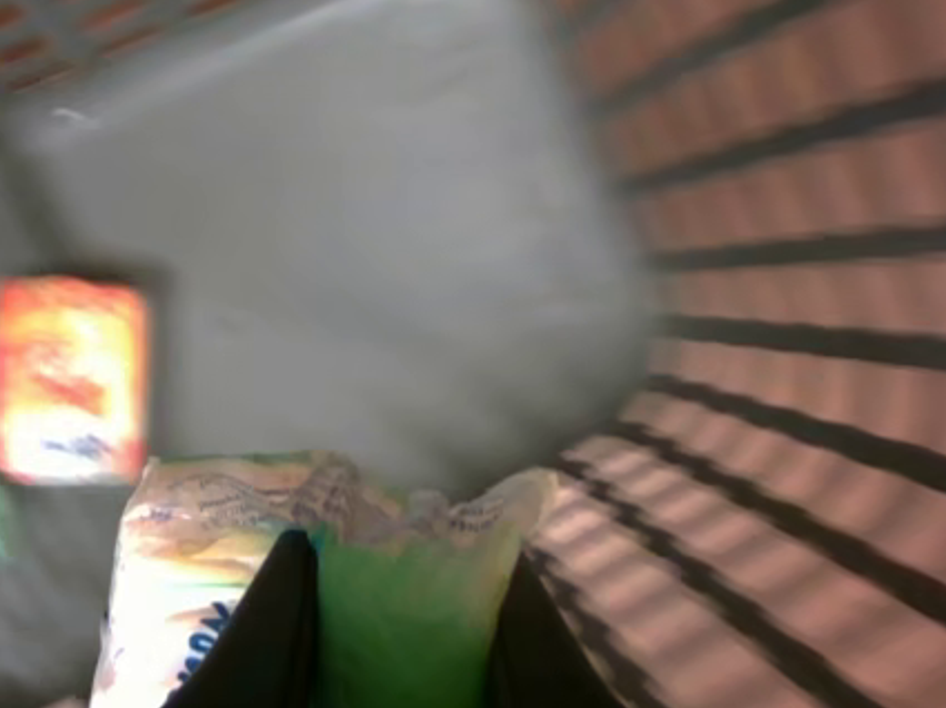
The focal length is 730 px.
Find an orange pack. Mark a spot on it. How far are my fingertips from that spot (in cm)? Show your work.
Where the fingertips would meet: pixel (391, 575), depth ≈ 9.5 cm
Orange pack: pixel (67, 319), depth ≈ 27.7 cm
Forward = object depth - fingertip depth = 27.7 - 9.5 = 18.2 cm
Right of the fingertips ≈ -12.6 cm
Down from the fingertips ≈ -3.4 cm
Distance = √(forward² + right² + down²) = √(18.2² + (-12.6)² + (-3.4)²) = 22.4 cm
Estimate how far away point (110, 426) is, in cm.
27.9
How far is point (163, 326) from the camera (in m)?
0.302
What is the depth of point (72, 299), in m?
0.278
